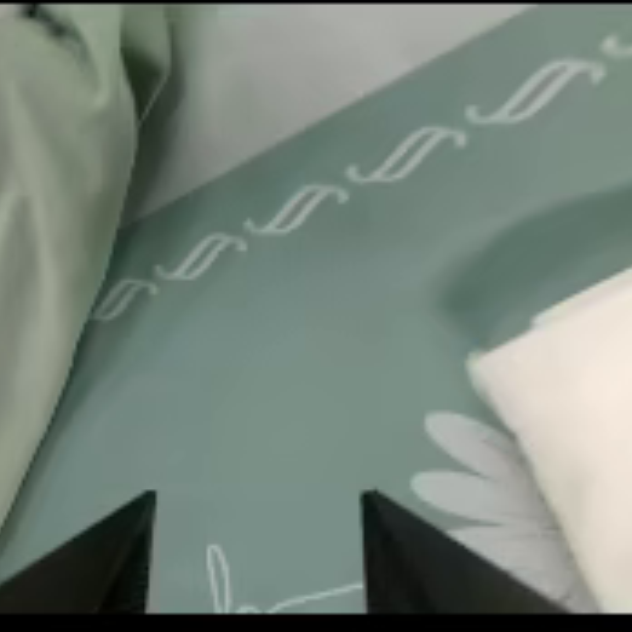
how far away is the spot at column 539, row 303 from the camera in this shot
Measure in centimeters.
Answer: 22
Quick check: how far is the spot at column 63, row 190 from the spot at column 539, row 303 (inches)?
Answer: 6
